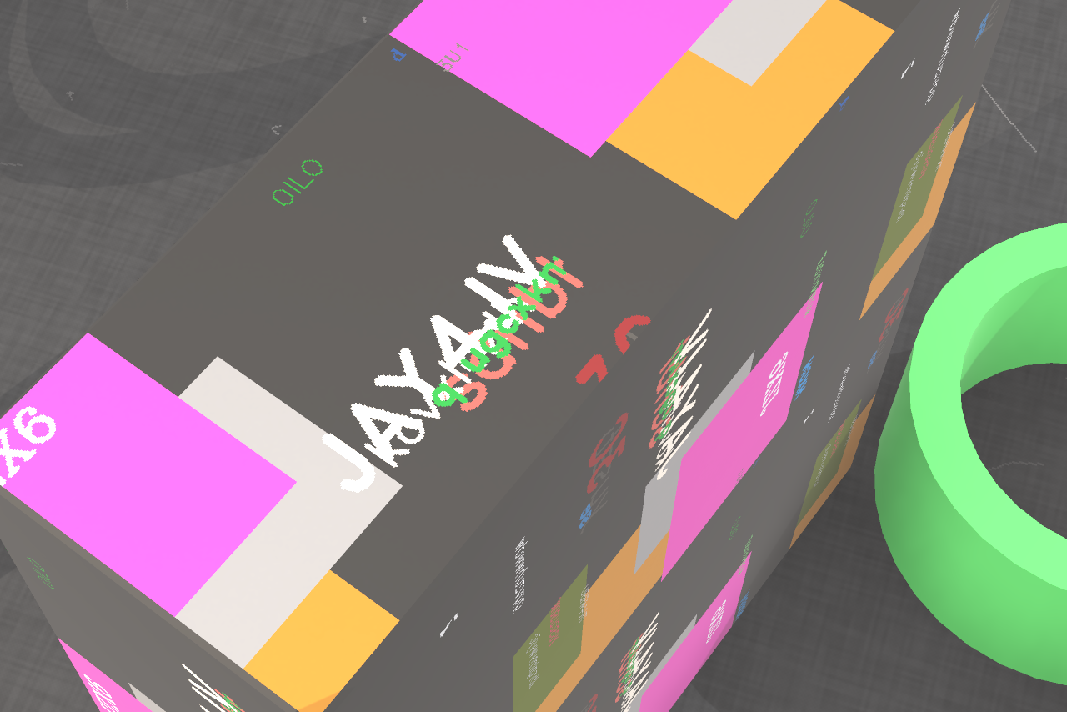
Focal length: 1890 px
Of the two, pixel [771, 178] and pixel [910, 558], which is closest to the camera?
Pixel [771, 178]
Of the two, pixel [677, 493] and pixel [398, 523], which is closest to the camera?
Pixel [398, 523]
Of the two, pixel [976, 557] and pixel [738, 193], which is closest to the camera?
Pixel [738, 193]
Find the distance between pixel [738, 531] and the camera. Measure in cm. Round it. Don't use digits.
Thirty-eight centimetres
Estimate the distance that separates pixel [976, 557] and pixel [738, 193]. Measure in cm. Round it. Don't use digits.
Nineteen centimetres
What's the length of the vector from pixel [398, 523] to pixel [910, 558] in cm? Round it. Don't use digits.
Twenty-four centimetres
